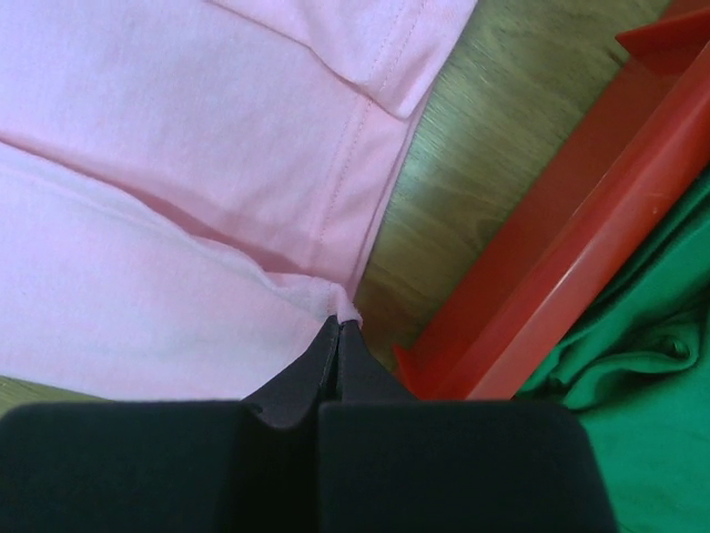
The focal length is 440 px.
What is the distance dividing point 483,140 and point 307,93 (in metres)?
0.071

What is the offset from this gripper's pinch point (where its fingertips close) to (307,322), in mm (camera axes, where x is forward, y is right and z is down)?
(37, -15, 3)

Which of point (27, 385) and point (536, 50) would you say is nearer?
point (536, 50)

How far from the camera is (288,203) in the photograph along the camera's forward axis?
173 millimetres

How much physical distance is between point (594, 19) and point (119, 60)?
0.570 ft

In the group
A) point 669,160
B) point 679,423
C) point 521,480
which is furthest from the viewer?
point 679,423

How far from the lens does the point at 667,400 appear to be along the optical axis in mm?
128

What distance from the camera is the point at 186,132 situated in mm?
160

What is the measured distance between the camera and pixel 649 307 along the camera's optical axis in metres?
0.137

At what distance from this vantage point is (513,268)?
0.495ft

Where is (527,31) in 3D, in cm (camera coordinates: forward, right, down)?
(16.1, 6.3, -8.8)

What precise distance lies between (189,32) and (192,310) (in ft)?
0.339

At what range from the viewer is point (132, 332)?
179 mm

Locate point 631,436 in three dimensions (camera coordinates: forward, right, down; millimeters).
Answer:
(141, 89, 55)

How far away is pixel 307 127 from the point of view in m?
0.164

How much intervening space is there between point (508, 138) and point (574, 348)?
85 millimetres

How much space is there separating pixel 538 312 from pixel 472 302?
53 mm

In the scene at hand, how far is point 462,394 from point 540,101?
0.393 feet

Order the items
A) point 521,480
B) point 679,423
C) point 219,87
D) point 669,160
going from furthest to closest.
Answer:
point 219,87 > point 679,423 > point 669,160 > point 521,480

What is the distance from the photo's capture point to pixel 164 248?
0.172 meters

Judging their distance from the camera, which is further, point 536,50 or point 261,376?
point 261,376

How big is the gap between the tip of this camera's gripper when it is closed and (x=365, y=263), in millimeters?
41

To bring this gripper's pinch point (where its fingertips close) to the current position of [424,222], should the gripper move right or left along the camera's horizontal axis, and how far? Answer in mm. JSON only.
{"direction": "right", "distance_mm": 34}

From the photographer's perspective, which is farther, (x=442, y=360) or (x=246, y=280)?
(x=246, y=280)

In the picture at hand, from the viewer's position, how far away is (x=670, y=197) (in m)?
0.104

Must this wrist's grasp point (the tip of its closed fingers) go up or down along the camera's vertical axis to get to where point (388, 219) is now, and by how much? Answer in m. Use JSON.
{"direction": "up", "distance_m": 0.040}

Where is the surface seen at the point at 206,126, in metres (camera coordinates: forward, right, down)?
(0.160, -0.056, -0.053)
